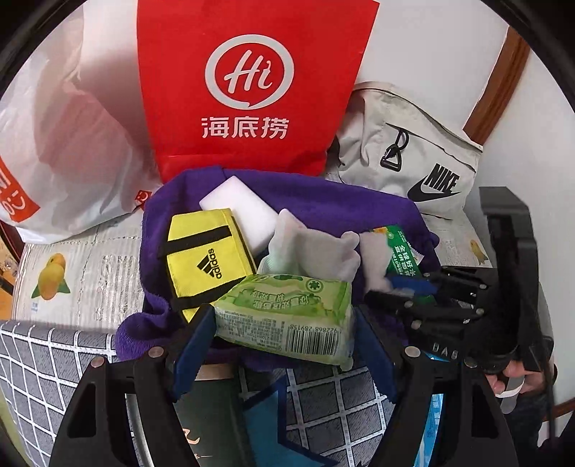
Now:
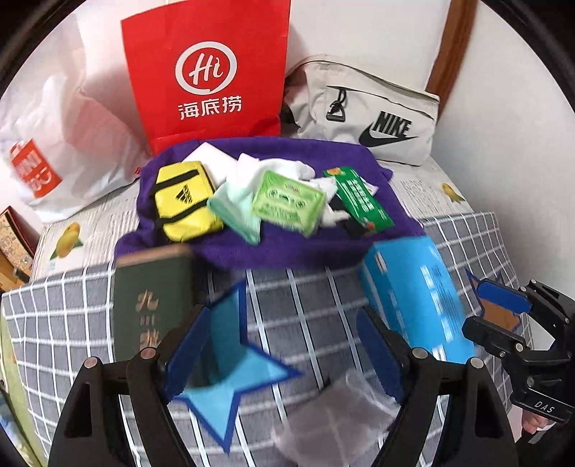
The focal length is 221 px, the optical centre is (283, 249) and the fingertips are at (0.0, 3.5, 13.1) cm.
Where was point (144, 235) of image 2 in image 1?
[156, 319]
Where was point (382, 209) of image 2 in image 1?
[425, 283]
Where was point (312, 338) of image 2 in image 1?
[350, 432]
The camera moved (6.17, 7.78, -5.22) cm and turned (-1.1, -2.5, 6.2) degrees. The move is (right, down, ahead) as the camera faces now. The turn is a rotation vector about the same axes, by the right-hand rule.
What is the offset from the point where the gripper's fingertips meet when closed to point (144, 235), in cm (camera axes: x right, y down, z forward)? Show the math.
In image 1: (156, 319)
Lens distortion: too large to triangulate
Estimated depth ≈ 20.4 cm
Right of the camera ≈ -15.0 cm
Down from the camera ≈ -1.6 cm
Offset = (right, down, depth) - fingertips = (-15.0, -1.6, 20.4) - (0.0, 3.5, 13.1) = (-15.0, -5.1, 7.3) cm
Between the fingers? no
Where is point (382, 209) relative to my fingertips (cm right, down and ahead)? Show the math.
In image 1: (425, 283)
Lens distortion: too large to triangulate
Estimated depth ≈ 28.8 cm
Right of the camera ≈ 14.0 cm
Down from the camera ≈ -5.7 cm
Offset = (right, down, depth) - fingertips = (14.0, -5.7, 28.8) - (0.0, 3.5, 13.1) = (14.0, -9.2, 15.7) cm
Between the fingers? no
